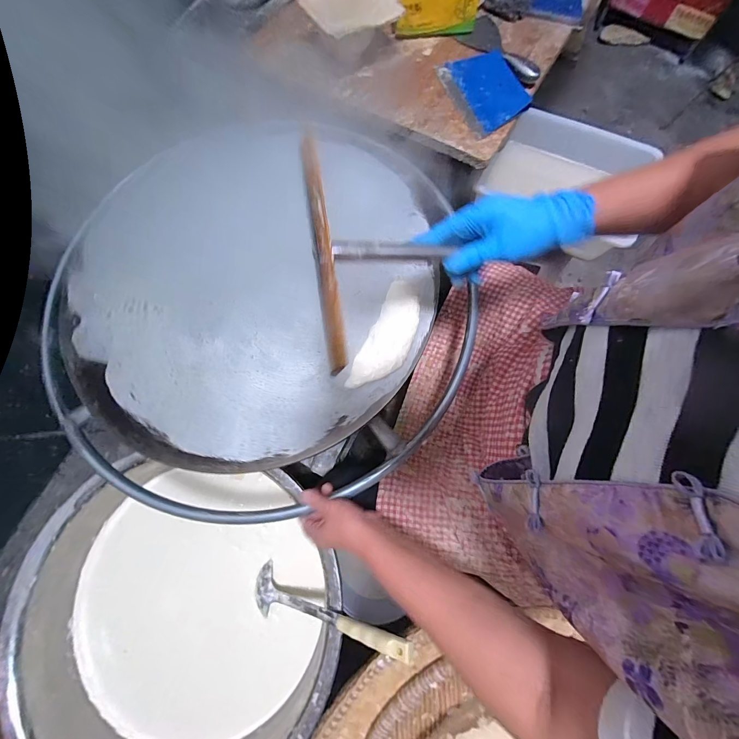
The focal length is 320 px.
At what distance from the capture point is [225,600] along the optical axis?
603 millimetres

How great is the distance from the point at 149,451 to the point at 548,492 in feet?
1.537

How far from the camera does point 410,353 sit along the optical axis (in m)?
0.449

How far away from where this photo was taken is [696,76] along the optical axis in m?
1.247

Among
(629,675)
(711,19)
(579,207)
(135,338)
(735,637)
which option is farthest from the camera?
(711,19)

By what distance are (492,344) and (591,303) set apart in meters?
0.317

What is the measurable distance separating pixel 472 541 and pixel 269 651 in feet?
1.467

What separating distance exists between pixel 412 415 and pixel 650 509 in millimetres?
398

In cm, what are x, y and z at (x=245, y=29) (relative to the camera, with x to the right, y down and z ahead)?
(-28.5, -78.2, 73.3)

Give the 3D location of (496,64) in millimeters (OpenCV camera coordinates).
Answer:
(244, -584, 610)

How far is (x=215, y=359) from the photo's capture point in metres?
0.464

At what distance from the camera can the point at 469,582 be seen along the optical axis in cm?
32.5

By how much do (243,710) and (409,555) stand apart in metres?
0.508

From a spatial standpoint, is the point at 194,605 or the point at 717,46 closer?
the point at 194,605

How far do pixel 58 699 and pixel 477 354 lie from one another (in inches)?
35.93

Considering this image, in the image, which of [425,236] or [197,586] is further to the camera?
[197,586]

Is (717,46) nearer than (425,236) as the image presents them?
No

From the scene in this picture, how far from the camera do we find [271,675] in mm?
567

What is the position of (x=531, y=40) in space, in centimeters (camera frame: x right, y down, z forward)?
(32.6, -66.3, 64.2)

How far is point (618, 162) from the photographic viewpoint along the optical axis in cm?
82.1

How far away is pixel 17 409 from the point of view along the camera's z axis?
789 mm

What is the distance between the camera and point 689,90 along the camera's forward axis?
1.243 metres

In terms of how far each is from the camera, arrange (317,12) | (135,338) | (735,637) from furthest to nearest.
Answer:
(317,12), (135,338), (735,637)
